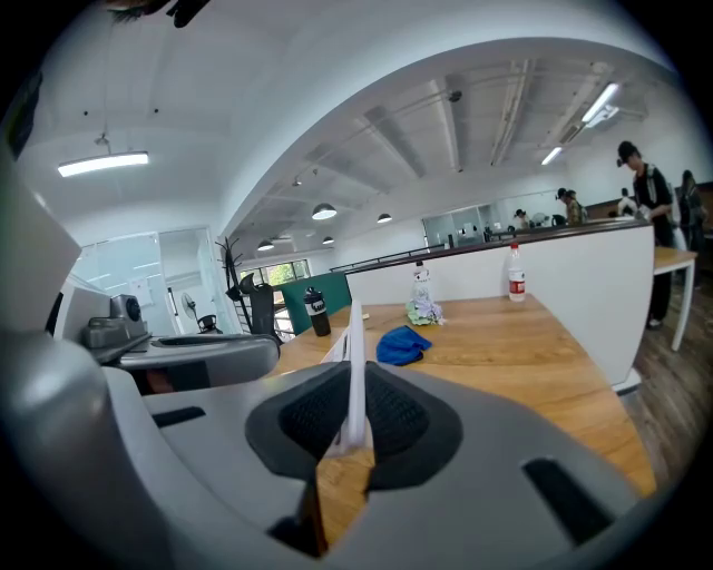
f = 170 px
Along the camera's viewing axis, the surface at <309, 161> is 10.1 ft out.
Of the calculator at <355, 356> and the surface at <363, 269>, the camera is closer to the calculator at <355, 356>.
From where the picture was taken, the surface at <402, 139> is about 10.1 ft away.
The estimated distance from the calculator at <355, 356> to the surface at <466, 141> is 16.9 ft.
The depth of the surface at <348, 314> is 3.0 ft.
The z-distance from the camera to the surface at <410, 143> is 10.5 ft.
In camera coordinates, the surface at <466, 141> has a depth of 9.7 ft.
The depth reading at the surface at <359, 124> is 7.6 ft.
